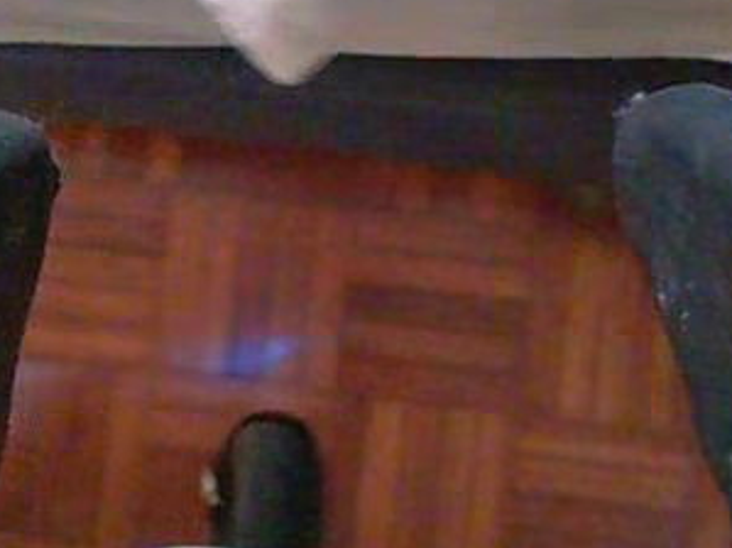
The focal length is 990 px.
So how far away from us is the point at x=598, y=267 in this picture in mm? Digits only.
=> 680
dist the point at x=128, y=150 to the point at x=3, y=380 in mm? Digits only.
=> 609
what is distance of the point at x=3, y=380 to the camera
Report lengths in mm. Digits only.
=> 85
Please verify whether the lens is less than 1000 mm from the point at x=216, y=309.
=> yep
